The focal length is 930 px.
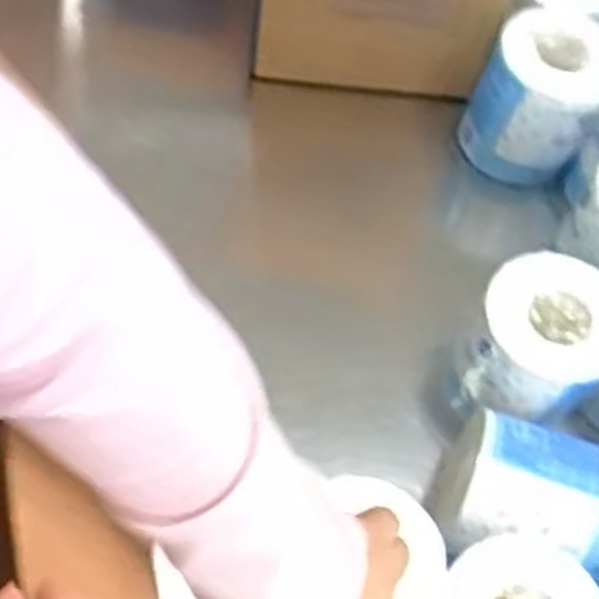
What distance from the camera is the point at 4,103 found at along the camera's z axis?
0.853 feet

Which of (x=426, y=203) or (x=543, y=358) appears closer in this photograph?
(x=543, y=358)

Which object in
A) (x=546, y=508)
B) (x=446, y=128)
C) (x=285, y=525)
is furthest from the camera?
(x=446, y=128)

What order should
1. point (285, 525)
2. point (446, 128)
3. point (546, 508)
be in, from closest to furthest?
point (285, 525)
point (546, 508)
point (446, 128)

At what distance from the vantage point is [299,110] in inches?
36.59

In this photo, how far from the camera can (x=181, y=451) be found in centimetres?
32.7

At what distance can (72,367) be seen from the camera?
0.29 metres

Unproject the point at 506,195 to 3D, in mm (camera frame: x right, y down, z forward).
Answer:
(186, -93, 883)

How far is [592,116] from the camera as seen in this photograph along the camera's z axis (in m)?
0.79

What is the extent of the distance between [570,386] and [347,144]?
0.42 meters

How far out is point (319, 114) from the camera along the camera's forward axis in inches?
36.79

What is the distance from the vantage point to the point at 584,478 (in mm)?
603

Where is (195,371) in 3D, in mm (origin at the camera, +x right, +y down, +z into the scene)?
(-38, 27, 337)

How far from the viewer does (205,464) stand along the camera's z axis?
335 mm

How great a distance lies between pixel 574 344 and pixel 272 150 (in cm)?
45.0

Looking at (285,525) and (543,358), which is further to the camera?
(543,358)

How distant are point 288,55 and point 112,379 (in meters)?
0.62

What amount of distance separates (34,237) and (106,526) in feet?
0.49

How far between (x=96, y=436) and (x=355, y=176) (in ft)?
2.40

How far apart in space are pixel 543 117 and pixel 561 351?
0.772ft

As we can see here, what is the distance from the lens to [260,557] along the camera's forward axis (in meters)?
0.36

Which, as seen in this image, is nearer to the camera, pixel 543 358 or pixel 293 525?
pixel 293 525

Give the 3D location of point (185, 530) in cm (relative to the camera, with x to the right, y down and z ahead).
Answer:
(-4.5, 9.1, 35.6)
